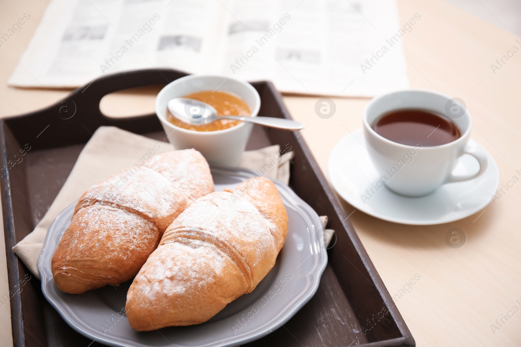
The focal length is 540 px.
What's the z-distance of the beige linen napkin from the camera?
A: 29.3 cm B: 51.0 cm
B

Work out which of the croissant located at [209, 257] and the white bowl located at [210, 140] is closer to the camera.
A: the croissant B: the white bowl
A

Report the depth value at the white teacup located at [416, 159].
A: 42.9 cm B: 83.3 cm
A

